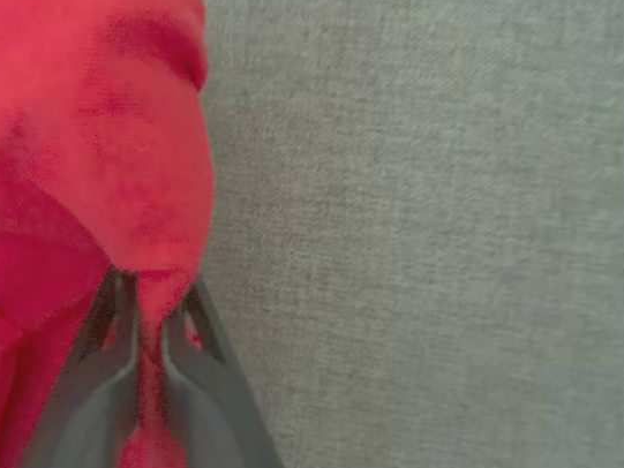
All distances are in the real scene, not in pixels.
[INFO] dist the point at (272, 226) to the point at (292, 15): 4.6 centimeters
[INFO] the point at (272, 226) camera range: 12.6 centimeters
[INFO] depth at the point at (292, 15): 12.3 centimeters
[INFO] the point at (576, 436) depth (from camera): 13.5 centimeters
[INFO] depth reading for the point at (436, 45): 12.6 centimeters
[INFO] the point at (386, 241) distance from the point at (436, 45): 4.2 centimeters
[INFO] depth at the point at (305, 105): 12.5 centimeters
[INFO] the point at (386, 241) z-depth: 12.8 centimeters
